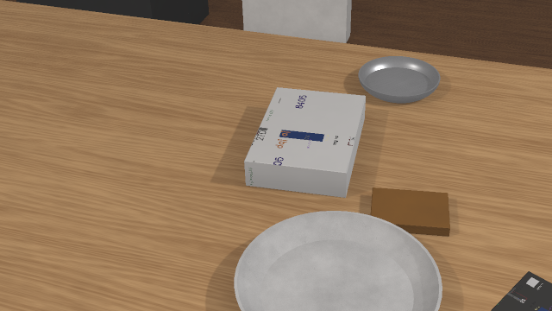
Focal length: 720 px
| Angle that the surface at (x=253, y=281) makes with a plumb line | 54 deg |
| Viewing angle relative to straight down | 54 deg |
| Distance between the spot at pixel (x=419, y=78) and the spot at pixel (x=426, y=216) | 348 mm |
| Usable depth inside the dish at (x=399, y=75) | 16 mm |
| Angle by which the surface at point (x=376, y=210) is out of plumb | 90 deg |
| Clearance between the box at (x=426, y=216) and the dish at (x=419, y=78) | 214 mm |
